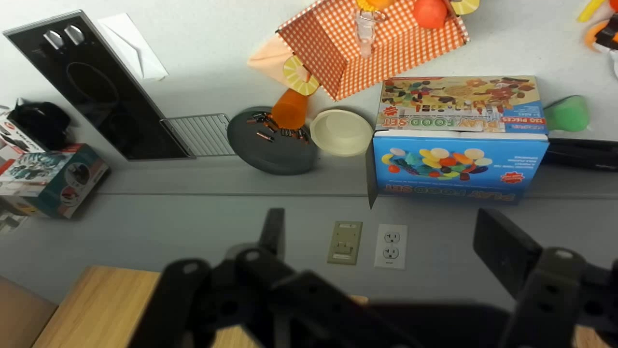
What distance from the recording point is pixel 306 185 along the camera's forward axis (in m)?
1.02

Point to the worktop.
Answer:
(207, 58)

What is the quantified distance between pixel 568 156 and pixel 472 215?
243 mm

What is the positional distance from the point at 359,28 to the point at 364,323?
68.2cm

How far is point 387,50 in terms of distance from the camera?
0.69m

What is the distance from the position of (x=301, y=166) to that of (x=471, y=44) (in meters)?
0.54

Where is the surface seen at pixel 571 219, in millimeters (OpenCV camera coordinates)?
(548, 95, 744)

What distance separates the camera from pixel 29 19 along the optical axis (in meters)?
0.90

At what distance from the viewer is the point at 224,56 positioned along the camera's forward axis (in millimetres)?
833

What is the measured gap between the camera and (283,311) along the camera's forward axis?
9.3 centimetres

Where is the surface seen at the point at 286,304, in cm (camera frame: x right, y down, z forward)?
(-0.6, 3.3, 9.0)

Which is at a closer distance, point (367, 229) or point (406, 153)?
point (406, 153)

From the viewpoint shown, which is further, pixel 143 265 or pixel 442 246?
pixel 143 265

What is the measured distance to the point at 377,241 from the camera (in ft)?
2.77

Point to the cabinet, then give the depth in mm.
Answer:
[116,295], 498 mm

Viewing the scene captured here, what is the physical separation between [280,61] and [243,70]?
0.432 feet

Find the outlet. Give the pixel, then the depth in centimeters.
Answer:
(391, 246), 82.2 centimeters

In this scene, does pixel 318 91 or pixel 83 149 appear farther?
pixel 83 149

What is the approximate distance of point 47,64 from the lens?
1014mm

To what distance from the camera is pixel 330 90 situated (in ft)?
2.40
